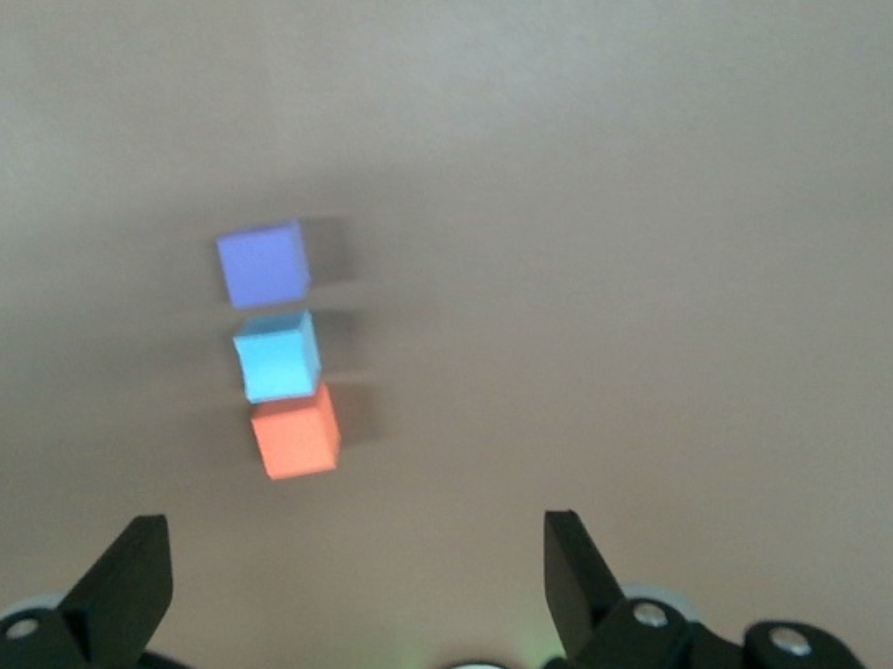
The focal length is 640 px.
Prompt: From the wrist camera view, how far is the sky-blue block near (276, 346) from the fingertips (millimetres)?
Response: 401

